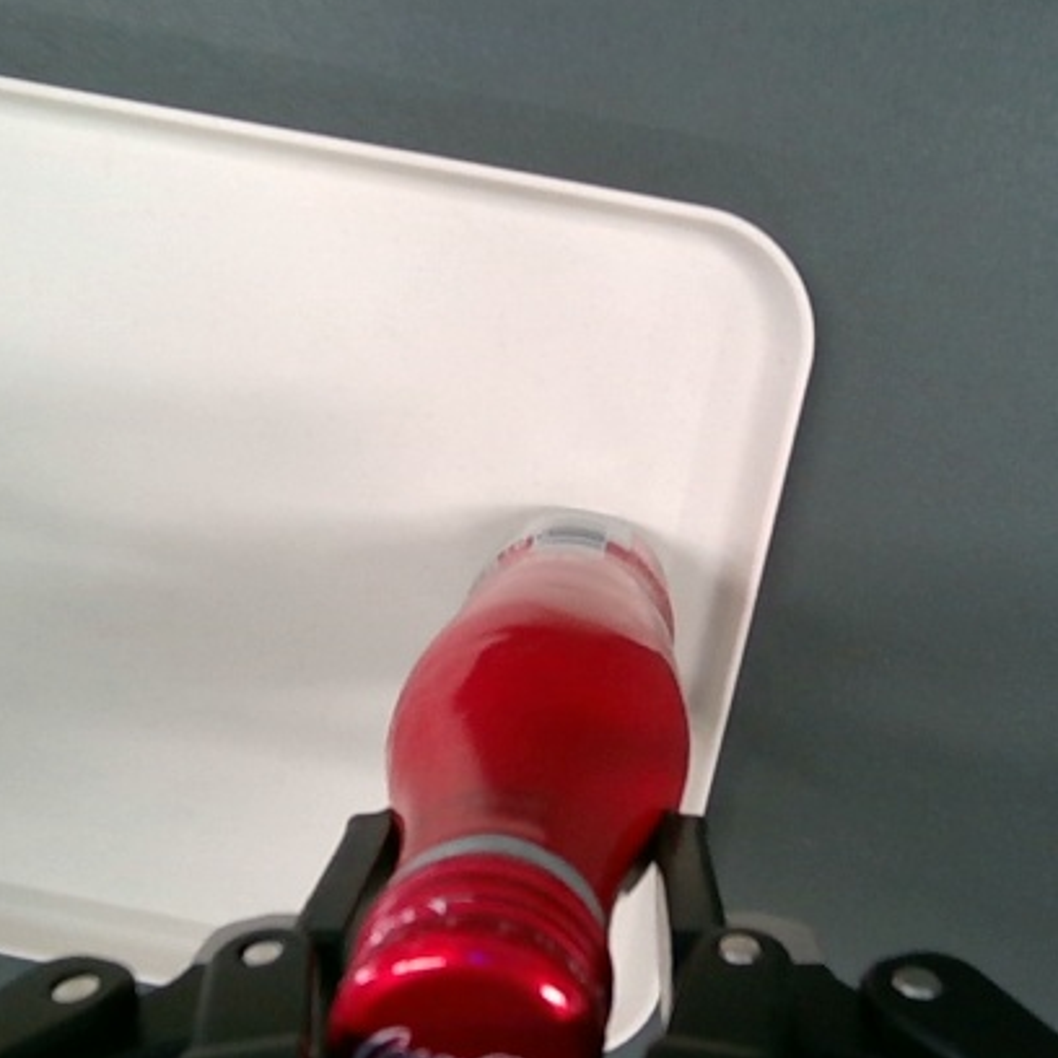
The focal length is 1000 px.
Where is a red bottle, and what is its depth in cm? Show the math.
Location: (540, 742)
Endpoints: (395, 810), (633, 861)
Size in the image = √((633 − 395)² + (861 − 810)²) = 243 px
Physical size ≈ 3.6 cm
Depth = focal length × physical size / size in the image = 1000 × 3.6 / 243 = 14.8 cm
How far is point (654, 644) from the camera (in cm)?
19.3
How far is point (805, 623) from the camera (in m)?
0.302
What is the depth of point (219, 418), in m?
0.291
